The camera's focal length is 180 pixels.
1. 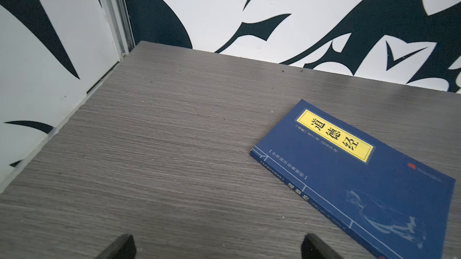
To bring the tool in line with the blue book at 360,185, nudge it right.
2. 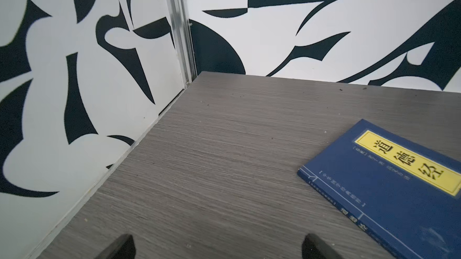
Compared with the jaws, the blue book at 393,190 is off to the right.
